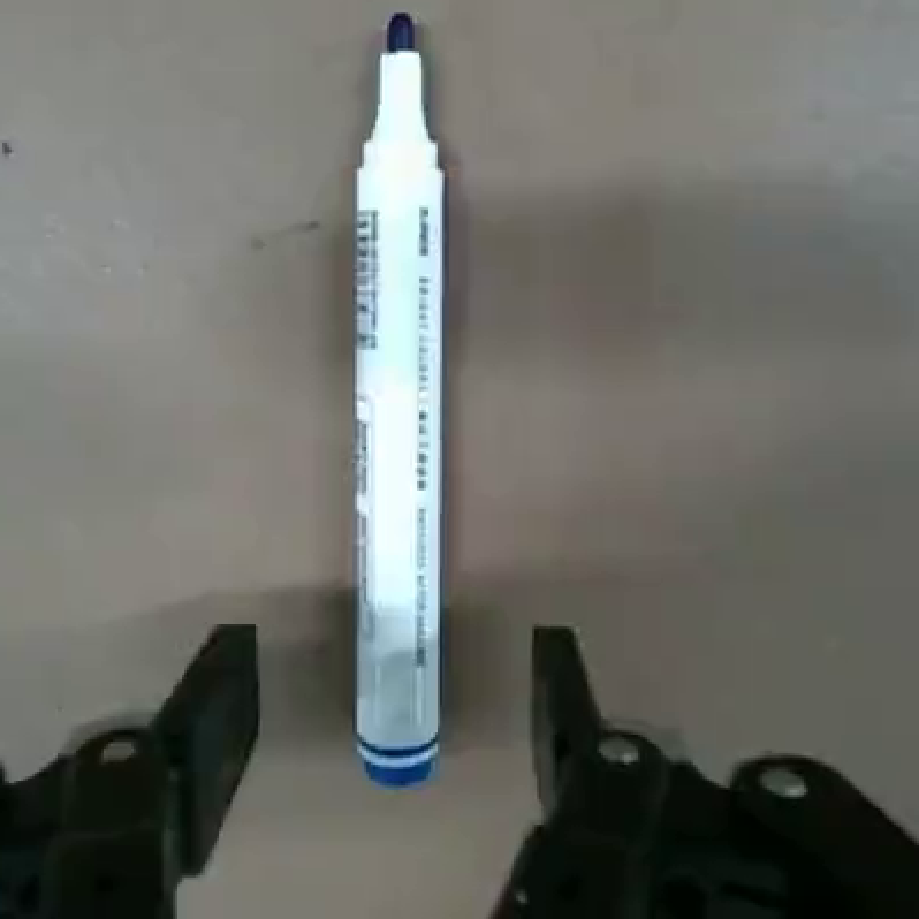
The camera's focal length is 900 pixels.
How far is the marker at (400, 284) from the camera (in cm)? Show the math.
True size: about 13.8 cm
Opposite edges: (400, 14), (400, 784)
Size in pixels = 784 - 14 = 770 px
Distance = focal length * true size / size in pixels = 900 * 13.8 / 770 = 16.1 cm
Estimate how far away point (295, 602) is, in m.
0.17
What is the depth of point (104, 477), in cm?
16.8
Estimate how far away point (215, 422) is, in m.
0.17
